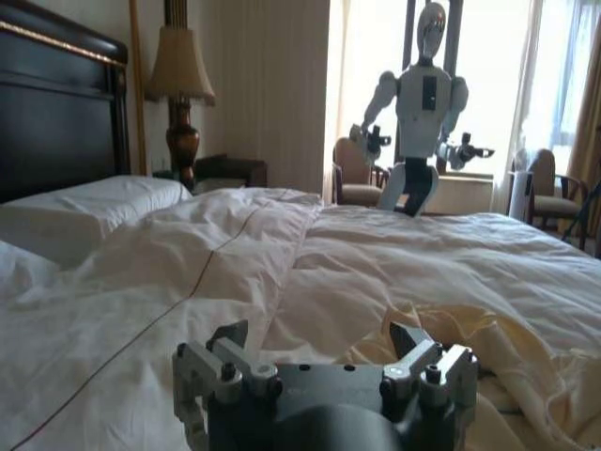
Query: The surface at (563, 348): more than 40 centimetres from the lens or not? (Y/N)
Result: Y.
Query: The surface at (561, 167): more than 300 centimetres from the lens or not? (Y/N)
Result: Y.
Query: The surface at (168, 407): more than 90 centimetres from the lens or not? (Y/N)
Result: N.
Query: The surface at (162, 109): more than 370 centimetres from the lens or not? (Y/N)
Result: N.
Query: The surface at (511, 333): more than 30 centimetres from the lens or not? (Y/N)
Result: Y.
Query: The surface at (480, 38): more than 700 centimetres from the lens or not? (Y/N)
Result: N.
